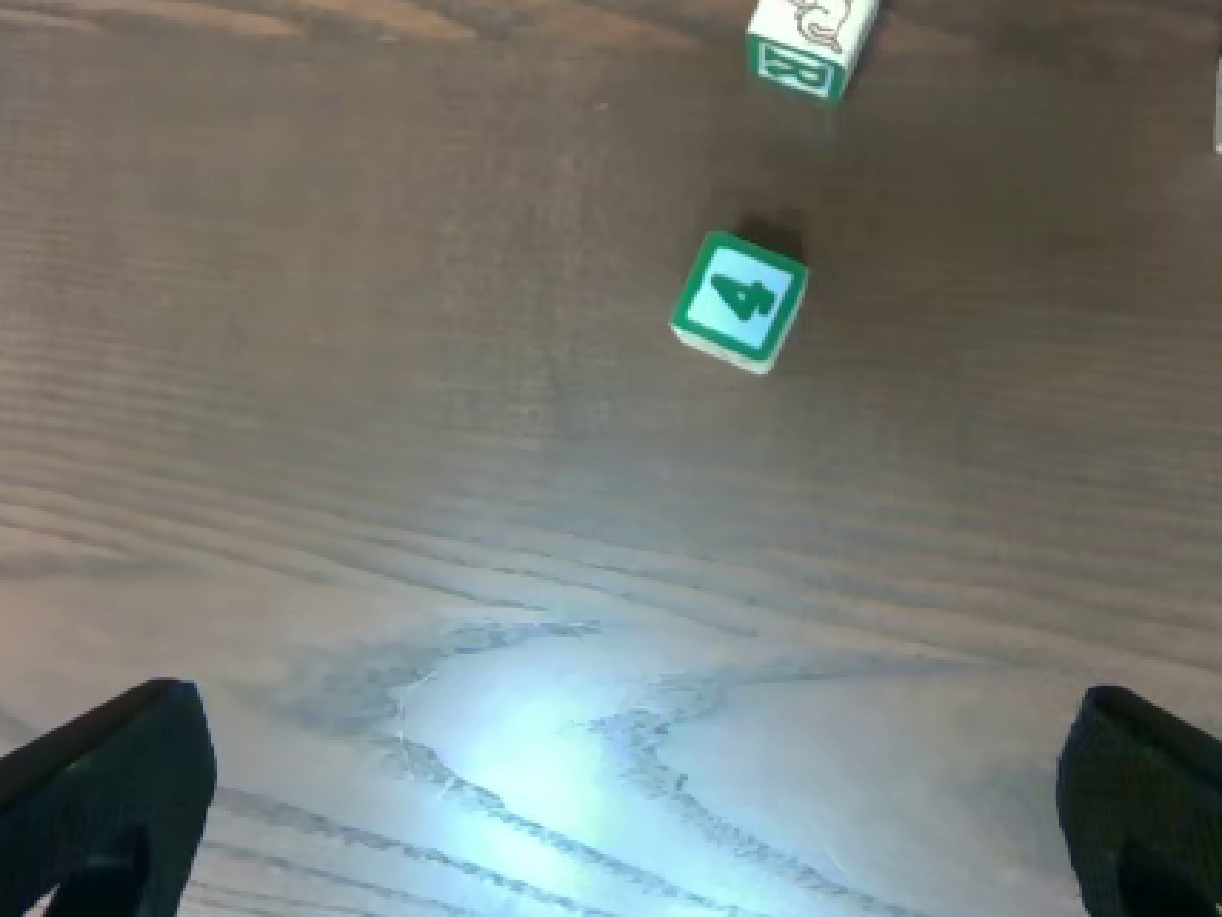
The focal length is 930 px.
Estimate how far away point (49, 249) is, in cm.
32.0
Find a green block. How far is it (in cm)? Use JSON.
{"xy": [795, 69], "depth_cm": 27.0}
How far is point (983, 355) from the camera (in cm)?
27.3
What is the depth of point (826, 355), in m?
0.279
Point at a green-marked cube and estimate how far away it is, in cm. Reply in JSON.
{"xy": [743, 292], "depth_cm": 25.3}
